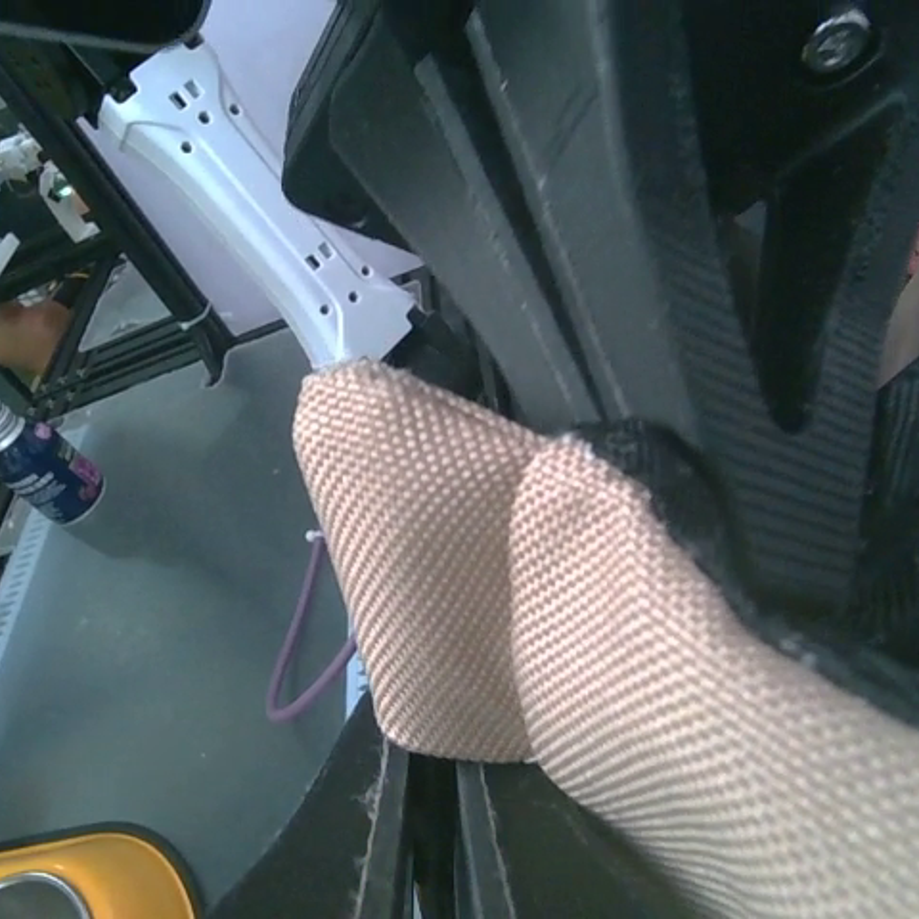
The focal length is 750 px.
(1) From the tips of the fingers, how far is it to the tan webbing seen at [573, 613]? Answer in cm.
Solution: Distance is 4.2 centimeters.
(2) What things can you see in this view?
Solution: I can see beige woven webbing, black gripper-like parts, a white plastic piece with holes, a purple cord, a dark blue can and part of a yellow object.
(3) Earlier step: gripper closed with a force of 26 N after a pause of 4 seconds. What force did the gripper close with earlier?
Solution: 26 N
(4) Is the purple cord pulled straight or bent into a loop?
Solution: It is bent into a loose loop.
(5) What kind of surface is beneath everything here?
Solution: A dark grey tabletop or mat
